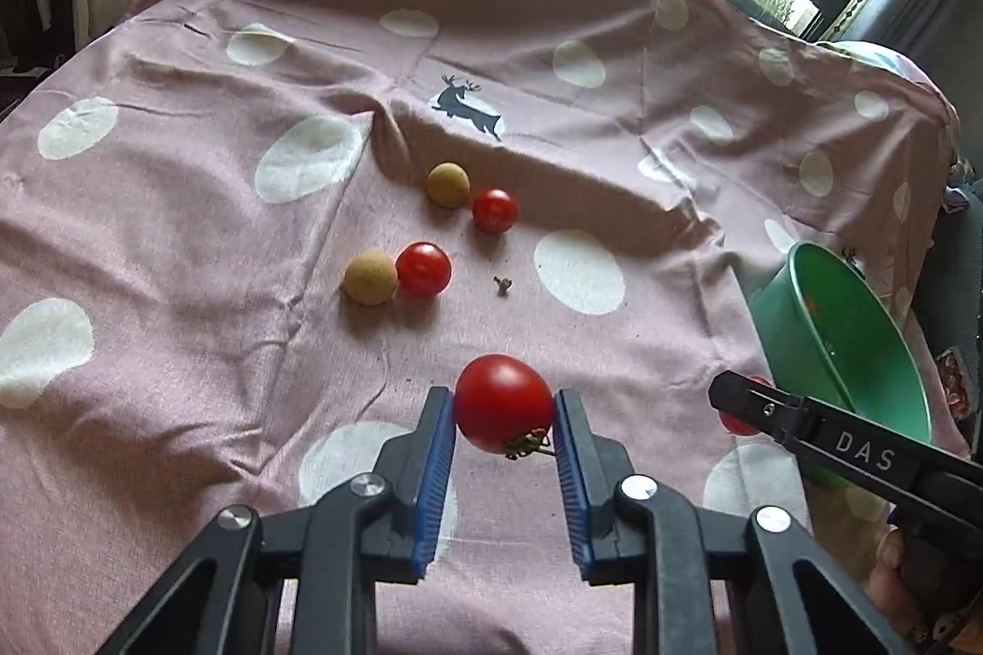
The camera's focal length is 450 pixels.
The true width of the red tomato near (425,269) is 2.8 centimeters.
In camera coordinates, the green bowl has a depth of 22.1 centimeters.
